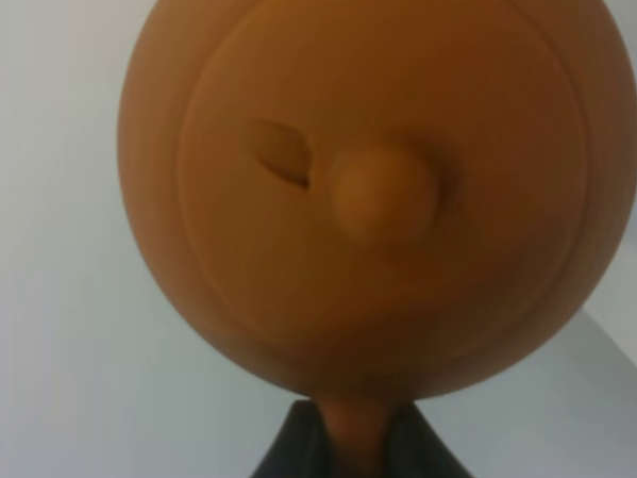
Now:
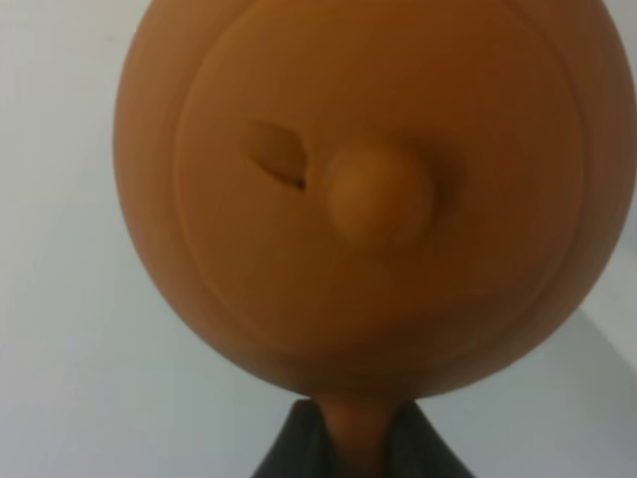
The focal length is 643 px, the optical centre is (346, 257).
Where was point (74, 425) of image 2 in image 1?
[29, 390]
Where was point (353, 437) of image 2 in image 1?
moved
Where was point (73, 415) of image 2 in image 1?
[28, 380]
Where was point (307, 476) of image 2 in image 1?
on the gripper
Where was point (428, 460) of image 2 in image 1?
on the gripper
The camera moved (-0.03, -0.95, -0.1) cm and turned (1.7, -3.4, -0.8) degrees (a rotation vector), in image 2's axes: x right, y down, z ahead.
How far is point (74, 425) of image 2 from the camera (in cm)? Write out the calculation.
In image 1: (29, 390)
Lens distortion: small
Corrected for the turn = (29, 390) rotated by (-1.7, 3.4, 0.8) degrees = (71, 402)
Disparity in y = 402 − 425 = -23 px
Pixels from centre = 402 − 257 = 145 px
Depth = (focal length × move down − pixels from centre × move ahead) ÷ disparity = (643 × (-0.95) − 145 × (-0.1)) ÷ (-23) = (-610.85 − (-14.5)) ÷ (-23) = -596.35 ÷ (-23) = 25.9 cm
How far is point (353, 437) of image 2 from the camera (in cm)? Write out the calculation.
In image 1: it moved, so can't triangulate
Depth by eye ≈ 10.3 cm
